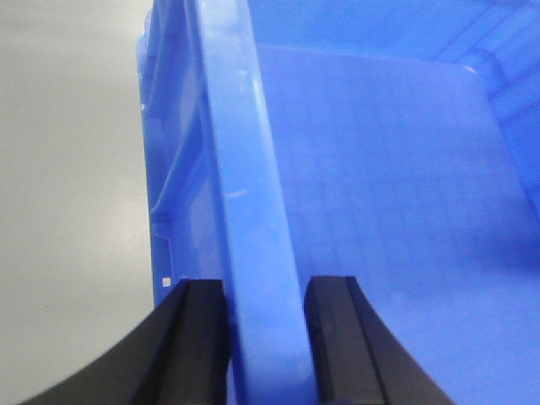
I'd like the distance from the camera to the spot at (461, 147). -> 366 mm
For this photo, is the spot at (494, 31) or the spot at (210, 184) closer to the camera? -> the spot at (210, 184)
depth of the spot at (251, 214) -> 110 mm
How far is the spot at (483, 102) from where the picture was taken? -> 399 mm
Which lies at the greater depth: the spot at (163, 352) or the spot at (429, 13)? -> the spot at (429, 13)
